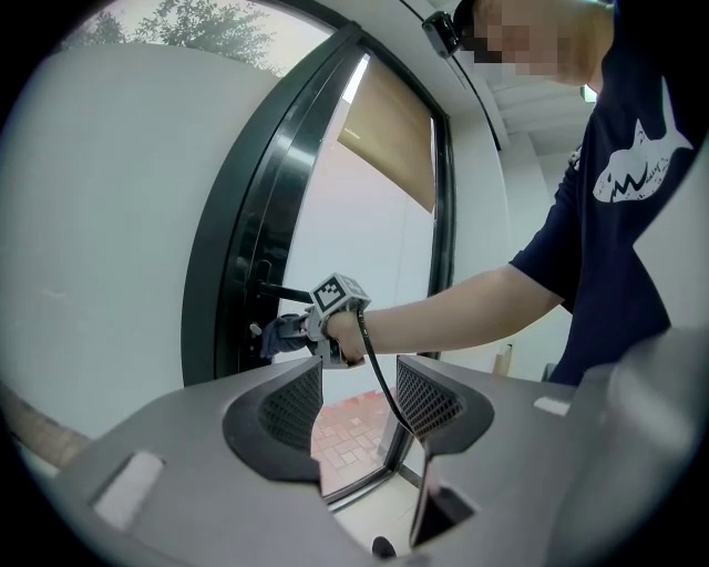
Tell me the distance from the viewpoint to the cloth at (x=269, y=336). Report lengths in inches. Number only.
13.2

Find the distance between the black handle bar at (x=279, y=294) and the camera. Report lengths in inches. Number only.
11.8

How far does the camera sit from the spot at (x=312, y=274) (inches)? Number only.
16.7

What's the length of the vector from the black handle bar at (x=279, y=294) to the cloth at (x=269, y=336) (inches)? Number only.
4.4

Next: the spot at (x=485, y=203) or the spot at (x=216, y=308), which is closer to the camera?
spot at (x=216, y=308)

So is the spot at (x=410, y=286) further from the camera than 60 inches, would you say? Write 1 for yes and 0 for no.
0

